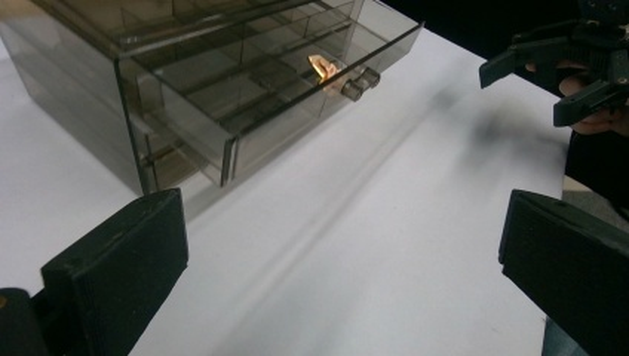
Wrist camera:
<question>Checking: how far is the spot at (306, 198) from my camera right now in inches? Number only.</question>
<answer>9.8</answer>
<question>Is the spot at (537, 181) nearer to the point the photo was taken from than the knobs located at (356, 83)? (Y/N)</question>
<answer>N</answer>
<question>Tell me how far into the scene the spot at (494, 143) sits, measured from the camera. [inches] Number only.</question>
<answer>14.3</answer>
